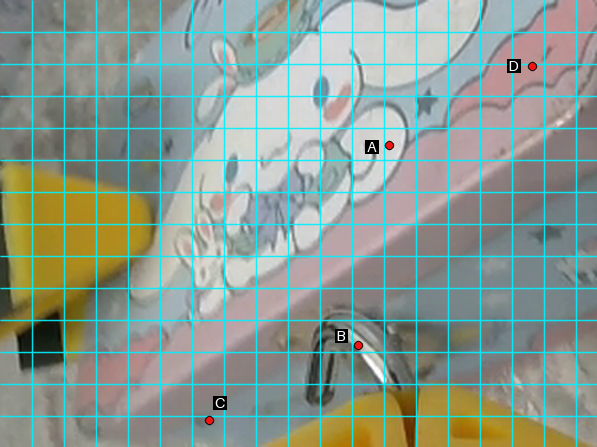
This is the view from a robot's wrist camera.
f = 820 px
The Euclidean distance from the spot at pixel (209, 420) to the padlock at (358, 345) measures 12.2 cm.
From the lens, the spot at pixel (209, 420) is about 21.4 cm away.
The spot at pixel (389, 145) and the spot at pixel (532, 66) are 3.4 cm apart.
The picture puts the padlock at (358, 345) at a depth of 10.0 cm.
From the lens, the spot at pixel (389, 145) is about 15.1 cm away.
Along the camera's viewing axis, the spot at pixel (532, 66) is 12.6 cm out.
